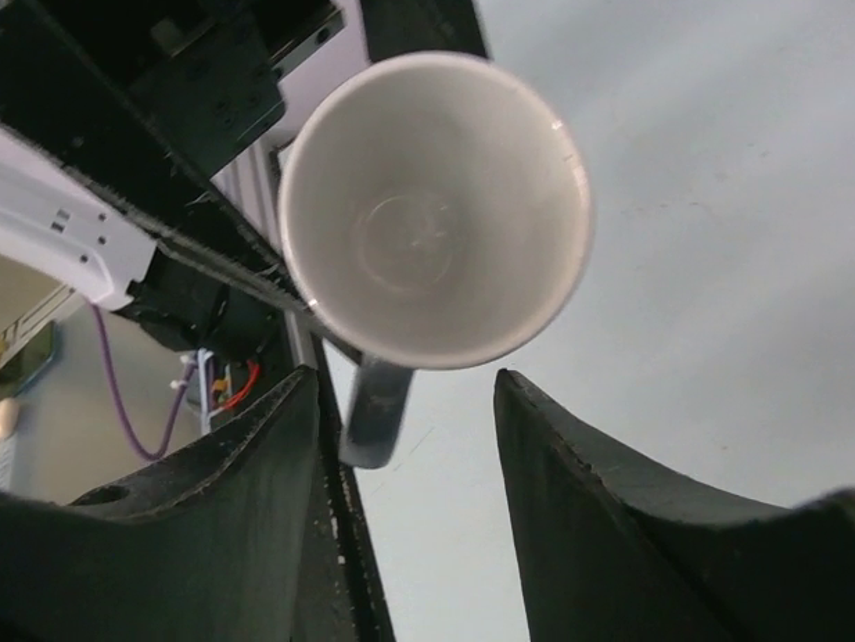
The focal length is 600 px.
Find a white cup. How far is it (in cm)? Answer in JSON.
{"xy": [438, 226], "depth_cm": 17.1}
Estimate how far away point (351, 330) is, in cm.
12.9
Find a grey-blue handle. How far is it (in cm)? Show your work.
Pixel: (380, 379)
Edge pixels: (349, 408), (400, 420)
Apparent size = sqrt((400 - 349)**2 + (420 - 408)**2) = 52 px
Real size ~ 1.3 cm
Distance = focal length * real size / apparent size = 600 * 1.3 / 52 = 15.0 cm
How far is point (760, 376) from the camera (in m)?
0.33
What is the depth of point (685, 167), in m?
0.41
